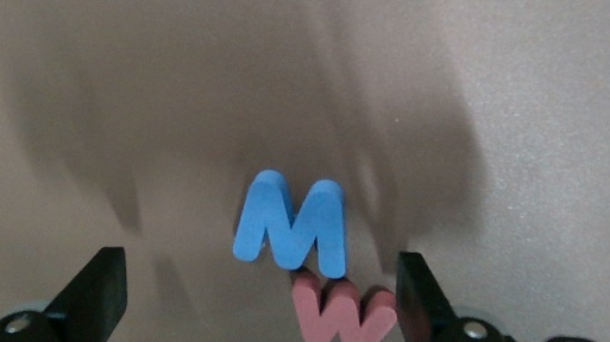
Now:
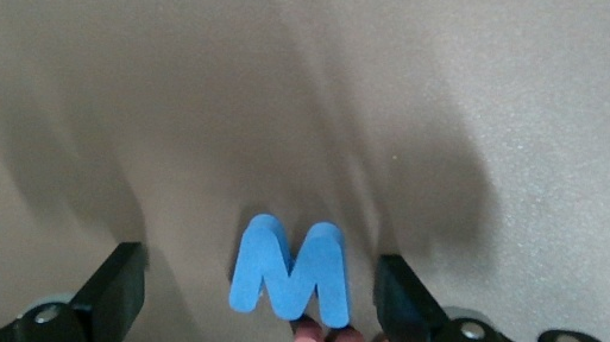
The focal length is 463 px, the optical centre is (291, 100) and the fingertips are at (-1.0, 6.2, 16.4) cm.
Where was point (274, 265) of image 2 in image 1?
[277, 218]
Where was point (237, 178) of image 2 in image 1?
[244, 137]
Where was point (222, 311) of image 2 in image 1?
[226, 260]
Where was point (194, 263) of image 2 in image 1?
[199, 215]
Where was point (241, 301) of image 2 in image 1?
[245, 250]
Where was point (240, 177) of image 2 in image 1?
[248, 136]
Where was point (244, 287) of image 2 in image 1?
[248, 238]
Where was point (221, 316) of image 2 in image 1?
[225, 265]
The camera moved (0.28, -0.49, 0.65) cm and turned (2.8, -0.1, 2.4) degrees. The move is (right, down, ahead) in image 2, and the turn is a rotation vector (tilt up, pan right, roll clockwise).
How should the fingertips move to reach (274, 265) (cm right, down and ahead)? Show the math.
Match in image 1: (277, 218)
Lens distortion: small
Corrected for the turn = (277, 218) rotated by (-2.8, 0.1, -2.4) degrees = (283, 243)
Shift in y = 243 - 265 = -22 px
Pixels from centre = 243 - 100 = 143 px
Depth = (focal length * move down - pixels from centre * move ahead) / shift = (463 * (-0.49) - 143 * 0.65) / (-22) = (-226.87 - 92.95) / (-22) = -319.82 / (-22) = 14.5 cm
Right of the camera = (x - centre x) * depth / focal length = (274 - 291) * 14.5 / 463 = -0.5 cm
Down from the camera = (y - centre y) * depth / focal length = (265 - 100) * 14.5 / 463 = 5.2 cm
Offset = (right, down, depth) - fingertips = (-0.5, 5.2, 14.5) - (-1.0, 6.2, 16.4) = (0.5, -1.0, -1.9) cm
If I closed now, would that point be between the fingertips? maybe
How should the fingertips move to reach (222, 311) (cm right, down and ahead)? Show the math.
Match in image 1: (226, 260)
Lens distortion: small
Corrected for the turn = (226, 260) rotated by (-2.8, 0.1, -2.4) degrees = (233, 288)
Shift in y = 288 - 311 = -23 px
Pixels from centre = 288 - 100 = 188 px
Depth = (focal length * move down - pixels from centre * move ahead) / shift = (463 * (-0.49) - 188 * 0.65) / (-23) = (-226.87 - 122.2) / (-23) = -349.07 / (-23) = 15.2 cm
Right of the camera = (x - centre x) * depth / focal length = (222 - 291) * 15.2 / 463 = -2.3 cm
Down from the camera = (y - centre y) * depth / focal length = (311 - 100) * 15.2 / 463 = 6.9 cm
Offset = (right, down, depth) - fingertips = (-2.3, 6.9, 15.2) - (-1.0, 6.2, 16.4) = (-1.3, 0.7, -1.2) cm
If I closed now, would that point be between the fingertips? yes
